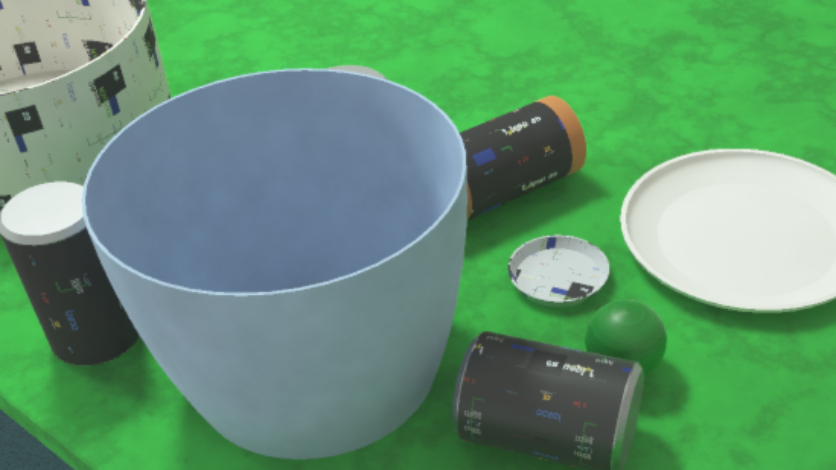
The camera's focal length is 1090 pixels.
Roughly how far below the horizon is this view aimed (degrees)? 39°
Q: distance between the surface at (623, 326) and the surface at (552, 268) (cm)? 13.7 cm
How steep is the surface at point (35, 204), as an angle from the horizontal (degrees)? 0°
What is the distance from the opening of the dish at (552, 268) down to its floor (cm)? 0.9 cm
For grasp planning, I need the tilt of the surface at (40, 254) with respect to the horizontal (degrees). 90°
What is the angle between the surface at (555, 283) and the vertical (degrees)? 90°
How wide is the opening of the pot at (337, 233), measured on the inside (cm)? 22.7 cm
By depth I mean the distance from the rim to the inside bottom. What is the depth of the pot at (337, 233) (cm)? 16.8 cm
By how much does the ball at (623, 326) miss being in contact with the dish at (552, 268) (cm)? 4.2 cm
